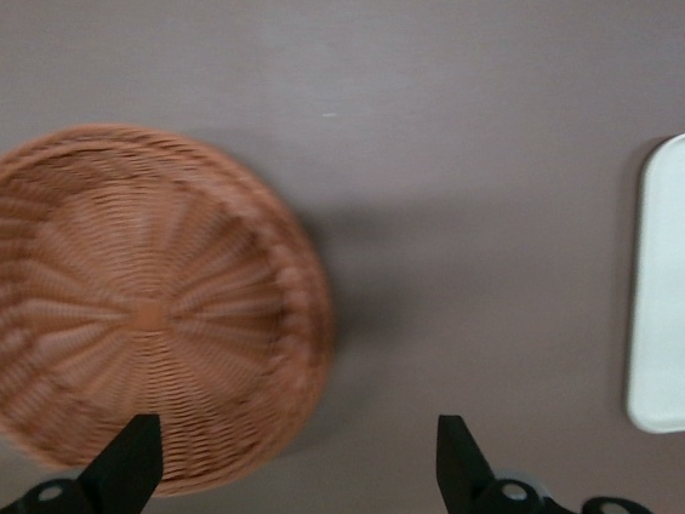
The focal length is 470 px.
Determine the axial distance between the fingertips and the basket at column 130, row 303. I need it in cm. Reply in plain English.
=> In the pointing direction, the distance still to close between the jaws and the basket is 22.2 cm.
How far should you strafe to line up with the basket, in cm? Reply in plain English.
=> The arm's lateral step to align the jaws with the basket is 15.6 cm to the left.
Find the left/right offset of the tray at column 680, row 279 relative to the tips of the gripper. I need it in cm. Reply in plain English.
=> Measured left/right from the fingertips, the tray sits 30.4 cm to the right.
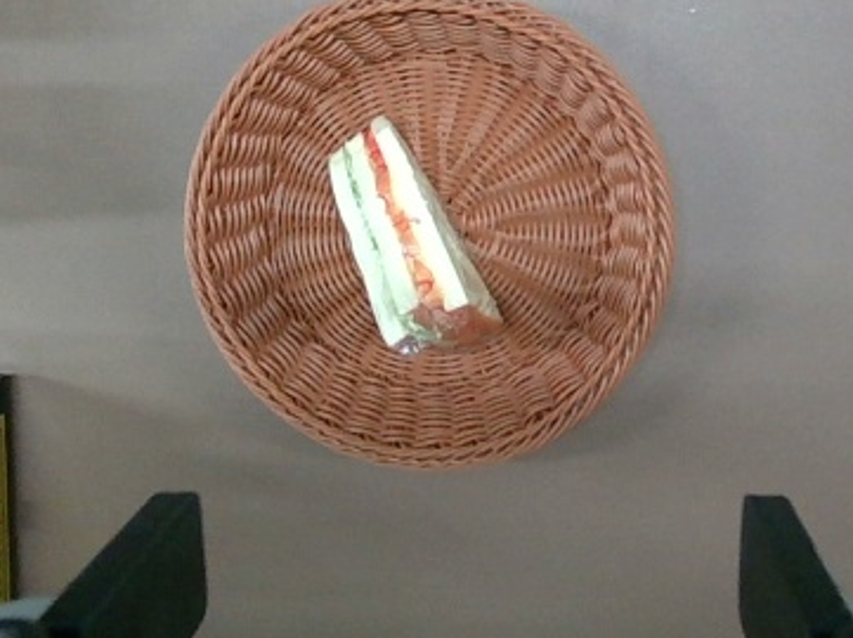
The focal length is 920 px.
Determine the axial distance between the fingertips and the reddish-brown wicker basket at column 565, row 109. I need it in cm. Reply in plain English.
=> In the pointing direction, the distance still to close between the jaws and the reddish-brown wicker basket is 42.8 cm.
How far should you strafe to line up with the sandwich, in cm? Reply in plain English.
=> The arm's lateral step to align the jaws with the sandwich is 6.3 cm to the left.
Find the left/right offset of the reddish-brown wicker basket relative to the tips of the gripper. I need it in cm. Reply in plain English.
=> Measured left/right from the fingertips, the reddish-brown wicker basket sits 2.6 cm to the right.
